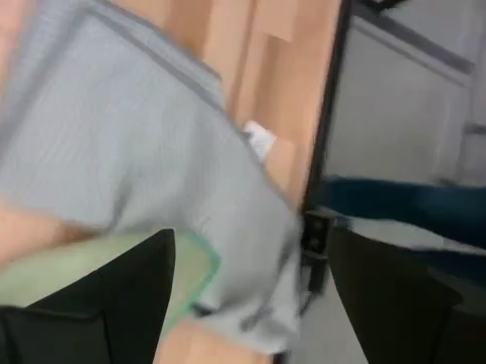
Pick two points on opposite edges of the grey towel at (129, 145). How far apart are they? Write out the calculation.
True size ≈ 31.1 cm
Endpoints: (12, 70), (299, 255)
Size in pixels = √((299 - 12)² + (255 - 70)²) = 341 px
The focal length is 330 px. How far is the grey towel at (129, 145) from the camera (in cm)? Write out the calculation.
Distance from the camera = focal length × true size / size in pixels = 330 × 31.1 / 341 = 30.1 cm
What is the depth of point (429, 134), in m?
1.590
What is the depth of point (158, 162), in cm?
29.7
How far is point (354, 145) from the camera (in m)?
1.405
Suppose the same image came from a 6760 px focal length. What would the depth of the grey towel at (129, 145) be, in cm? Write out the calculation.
Distance from the camera = focal length × true size / size in pixels = 6760 × 31.1 / 341 = 616.5 cm
